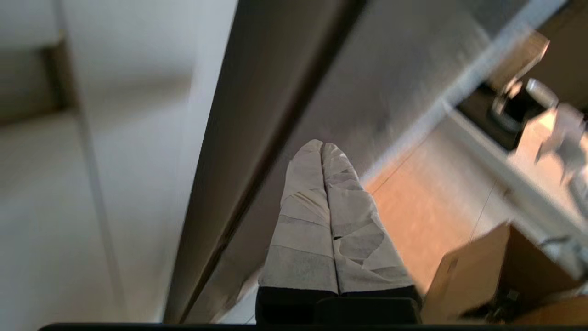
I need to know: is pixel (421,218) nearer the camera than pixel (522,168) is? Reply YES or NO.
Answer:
NO.
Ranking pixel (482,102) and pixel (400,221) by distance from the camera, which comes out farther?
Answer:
Pixel (400,221).
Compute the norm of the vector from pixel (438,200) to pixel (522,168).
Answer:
About 1.15 meters.
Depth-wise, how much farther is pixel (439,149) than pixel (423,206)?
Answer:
About 0.39 meters.
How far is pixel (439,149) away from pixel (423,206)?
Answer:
About 0.59 meters.
